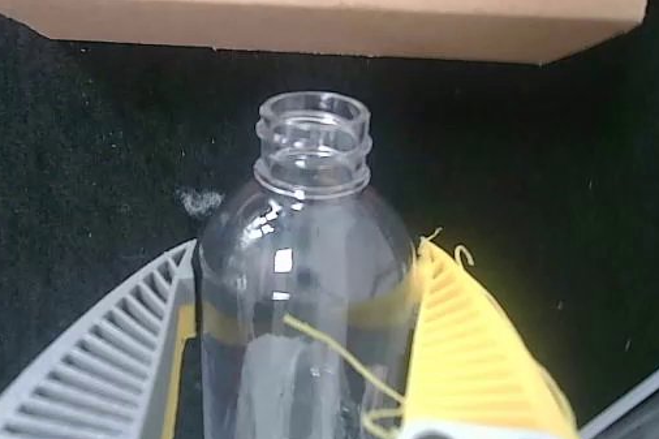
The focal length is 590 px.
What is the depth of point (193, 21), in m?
0.160
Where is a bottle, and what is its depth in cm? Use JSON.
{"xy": [306, 244], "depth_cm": 10.6}
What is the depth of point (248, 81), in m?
0.194
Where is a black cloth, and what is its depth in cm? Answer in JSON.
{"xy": [41, 158], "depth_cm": 19.3}
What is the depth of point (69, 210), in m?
0.192
